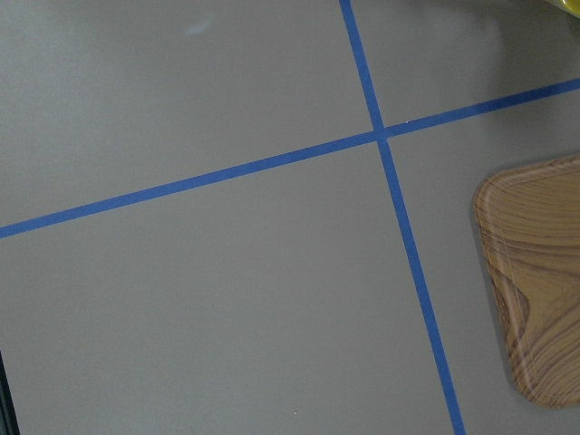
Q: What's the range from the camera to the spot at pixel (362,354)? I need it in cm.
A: Roughly 39.0 cm.
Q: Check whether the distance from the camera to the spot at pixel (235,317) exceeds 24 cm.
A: Yes.
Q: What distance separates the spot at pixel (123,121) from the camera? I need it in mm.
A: Somewhere near 399 mm.
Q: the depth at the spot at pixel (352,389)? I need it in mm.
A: Its depth is about 389 mm.
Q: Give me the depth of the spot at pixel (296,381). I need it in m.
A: The spot at pixel (296,381) sits about 0.390 m away.
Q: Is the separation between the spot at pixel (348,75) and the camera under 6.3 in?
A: No.
